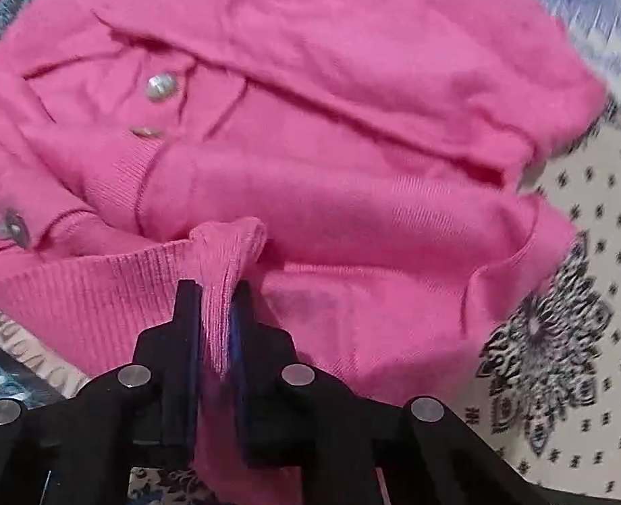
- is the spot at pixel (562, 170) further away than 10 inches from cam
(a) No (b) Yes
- (a)
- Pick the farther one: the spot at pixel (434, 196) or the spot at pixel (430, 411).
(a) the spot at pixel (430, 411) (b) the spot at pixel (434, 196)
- (b)
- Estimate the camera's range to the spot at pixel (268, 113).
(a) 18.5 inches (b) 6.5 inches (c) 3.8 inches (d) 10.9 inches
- (b)
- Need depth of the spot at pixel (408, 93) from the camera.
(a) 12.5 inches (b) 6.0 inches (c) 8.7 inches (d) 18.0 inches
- (b)
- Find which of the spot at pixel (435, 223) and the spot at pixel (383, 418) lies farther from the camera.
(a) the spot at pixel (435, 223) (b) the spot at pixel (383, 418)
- (a)
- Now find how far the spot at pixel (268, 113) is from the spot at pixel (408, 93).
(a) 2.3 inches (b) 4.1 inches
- (a)
